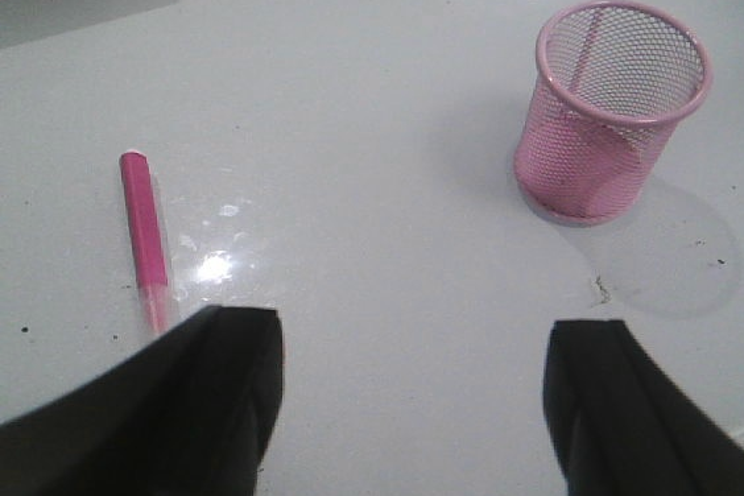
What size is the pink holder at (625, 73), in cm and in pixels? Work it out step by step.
Physical size ~ 12.4 cm
Edges: (531, 196), (659, 11)
Size in pixels = sqrt((659 - 531)**2 + (196 - 11)**2) = 225 px
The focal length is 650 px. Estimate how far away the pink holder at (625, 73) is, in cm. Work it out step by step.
Distance from the camera = focal length * physical size / size in pixels = 650 * 12.4 / 225 = 35.8 cm
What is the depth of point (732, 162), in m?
0.423
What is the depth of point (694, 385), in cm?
34.3
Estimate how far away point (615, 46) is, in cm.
36.9
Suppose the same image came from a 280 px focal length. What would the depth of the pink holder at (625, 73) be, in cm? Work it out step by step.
Distance from the camera = focal length * physical size / size in pixels = 280 * 12.4 / 225 = 15.4 cm
